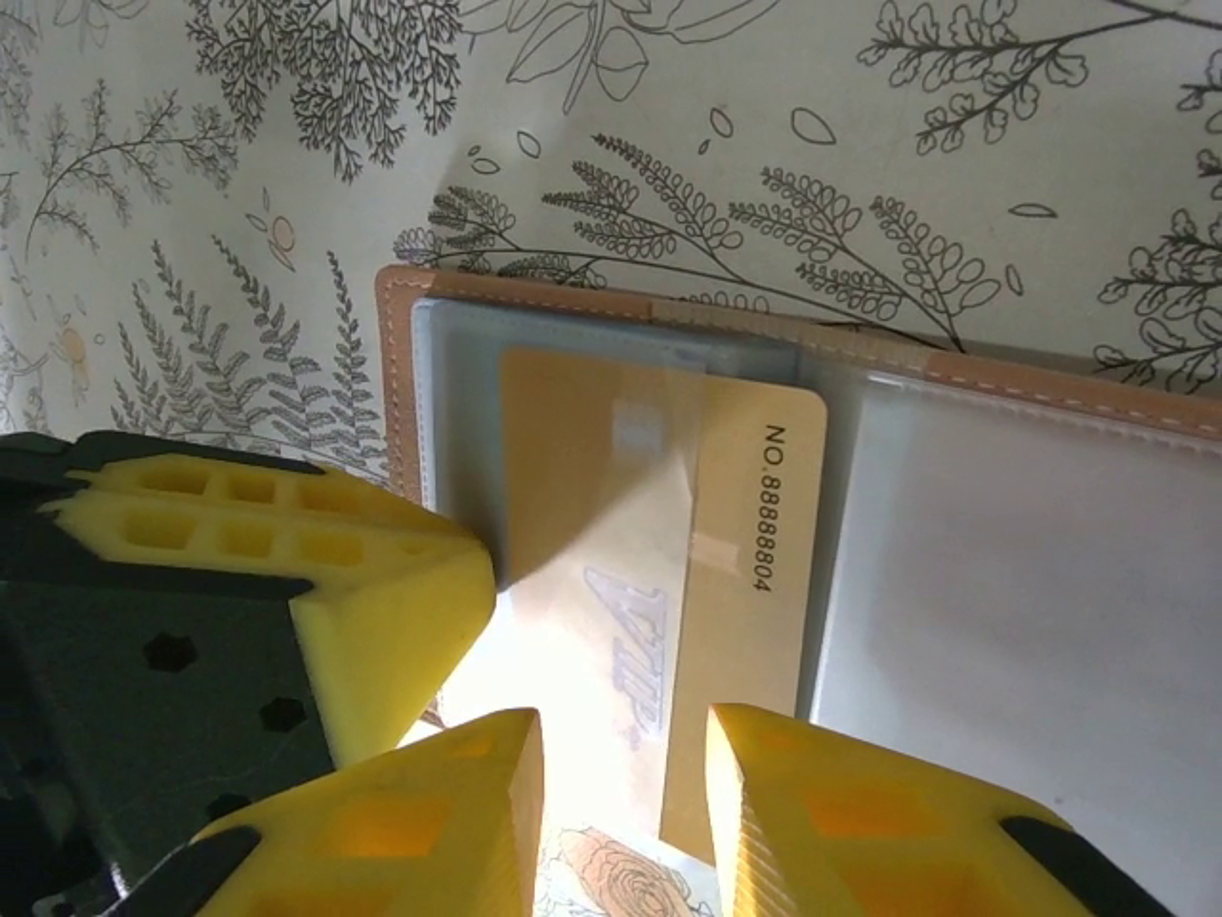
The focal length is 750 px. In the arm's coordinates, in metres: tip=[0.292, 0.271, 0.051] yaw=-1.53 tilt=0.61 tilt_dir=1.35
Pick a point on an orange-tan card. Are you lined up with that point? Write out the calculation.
Orange-tan card: at (631, 516)
Spot straight below the gripper: (724, 645)
Error right in the image ≈ -0.016 m
Error up in the image ≈ 0.018 m
Image right, in the arm's axes = (cos(yaw), sin(yaw)) = (cos(-1.53), sin(-1.53)) = (0.041, -0.999)
Image up, in the arm's axes = (-sin(yaw), cos(yaw)) = (0.999, 0.041)
Move = error right * image right + error up * image up = -0.016 * (0.041, -0.999) + 0.018 * (0.999, 0.041) = (0.017, 0.017) m
Goal = tip + move = (0.292, 0.271) + (0.017, 0.017) = (0.309, 0.288) m
Distance to move = sqrt(0.017^2 + 0.017^2) = 0.024 m
Lined up (within 0.02 m)? 0.024 >= 0.02, so no
